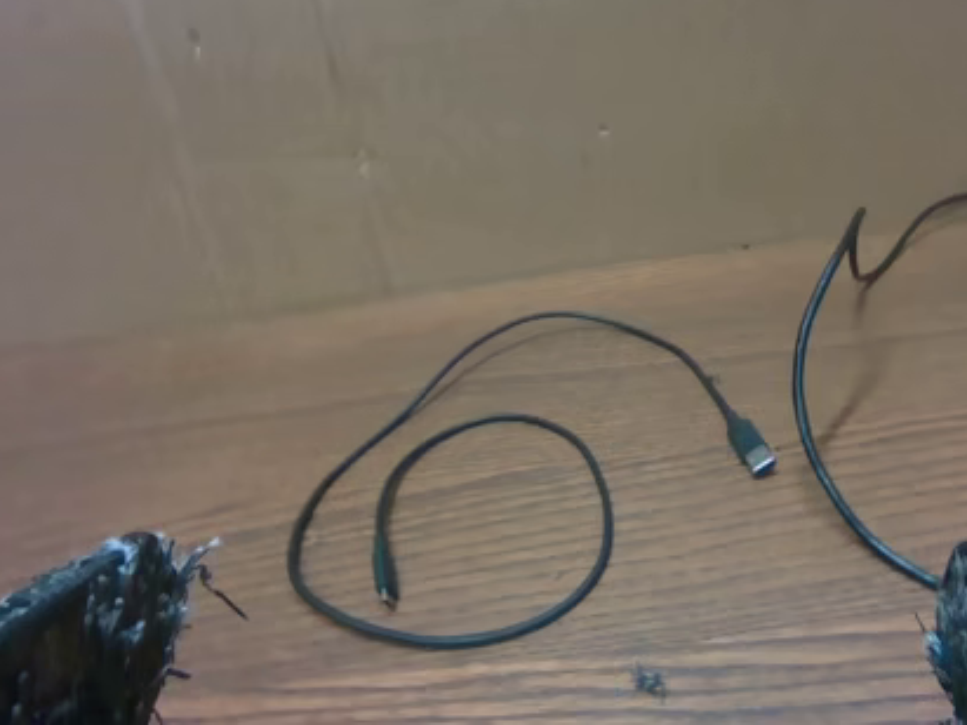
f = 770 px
[INFO] lateral correction for the small plug near column 747, row 441: right
[INFO] the small plug near column 747, row 441 forward offset from the jaw tips along the approach axis (inches): 10.0
